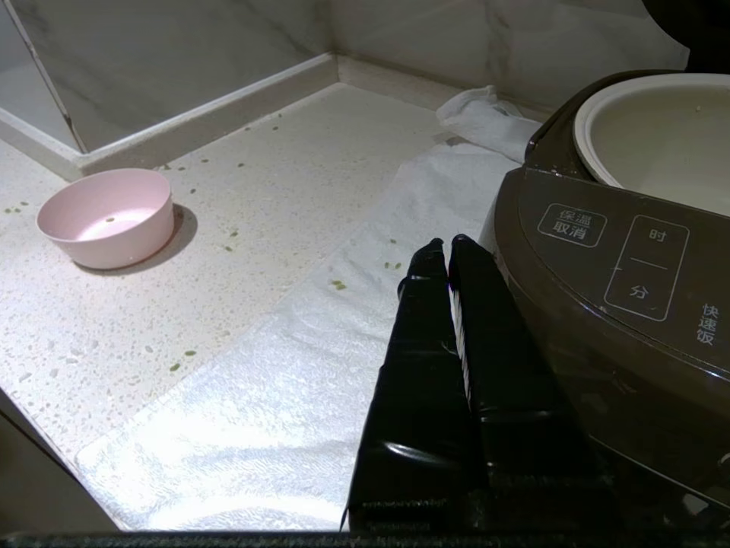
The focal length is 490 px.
Query: What depth does the camera see the rice cooker at (693, 304) at? Round it. Write numbers in words.
Result: six inches
Query: How much is the distance from the point at (388, 149) to the point at (665, 311)? Round it. Write numbers in words.
Result: twenty inches
Query: i need the depth for the point at (665, 311)
Round it. Write numbers in words.
Result: six inches
Query: What's the camera's distance to the point at (649, 447)? Round it. Write numbers in words.
Result: six inches
Query: Compute the depth difference, the point at (122, 304) minus the point at (647, 93). Round it. Write numbers in words.
Result: five inches
Query: which is deeper the point at (334, 329) or the point at (388, 149)
Result: the point at (388, 149)
